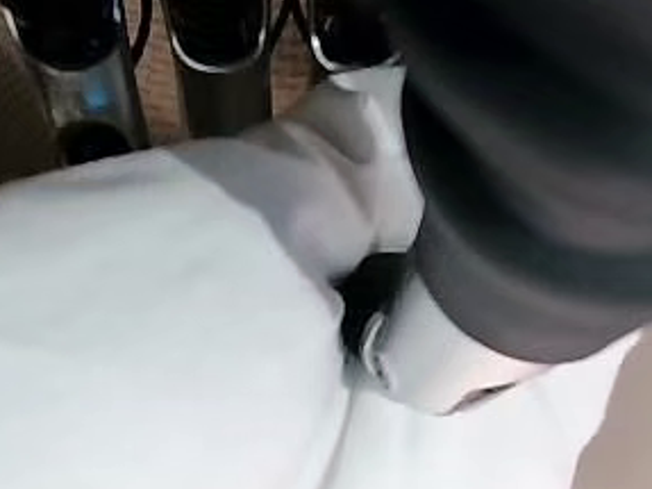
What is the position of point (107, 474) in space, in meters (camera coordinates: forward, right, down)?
(0.090, -0.029, 0.031)

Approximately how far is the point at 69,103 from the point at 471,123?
0.077 metres

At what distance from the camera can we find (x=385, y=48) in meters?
0.134

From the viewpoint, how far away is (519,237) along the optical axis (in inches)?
2.93

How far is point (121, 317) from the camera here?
9.7cm

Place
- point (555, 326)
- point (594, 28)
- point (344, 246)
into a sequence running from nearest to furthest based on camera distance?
point (594, 28), point (555, 326), point (344, 246)

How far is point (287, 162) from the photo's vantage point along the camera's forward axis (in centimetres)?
11.6

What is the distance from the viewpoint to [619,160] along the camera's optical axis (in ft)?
0.202

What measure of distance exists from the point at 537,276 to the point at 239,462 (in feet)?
0.170

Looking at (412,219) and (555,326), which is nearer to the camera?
(555,326)

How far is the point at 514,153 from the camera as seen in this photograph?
0.066 metres

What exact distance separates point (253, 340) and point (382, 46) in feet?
0.192

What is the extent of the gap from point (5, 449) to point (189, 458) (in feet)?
0.086

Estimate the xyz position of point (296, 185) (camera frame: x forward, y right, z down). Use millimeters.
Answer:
(115, -5, -9)

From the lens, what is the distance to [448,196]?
0.250ft

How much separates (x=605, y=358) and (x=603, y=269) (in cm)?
7.9

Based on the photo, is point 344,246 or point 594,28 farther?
point 344,246

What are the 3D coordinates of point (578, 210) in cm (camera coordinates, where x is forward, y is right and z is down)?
(6.7, 2.2, -0.3)

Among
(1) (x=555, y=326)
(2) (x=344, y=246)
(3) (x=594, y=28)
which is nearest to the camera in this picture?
(3) (x=594, y=28)

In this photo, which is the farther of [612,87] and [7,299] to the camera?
[7,299]

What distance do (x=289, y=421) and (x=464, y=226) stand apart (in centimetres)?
4.7

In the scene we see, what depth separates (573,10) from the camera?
2.21 inches

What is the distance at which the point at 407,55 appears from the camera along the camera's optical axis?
6.9cm
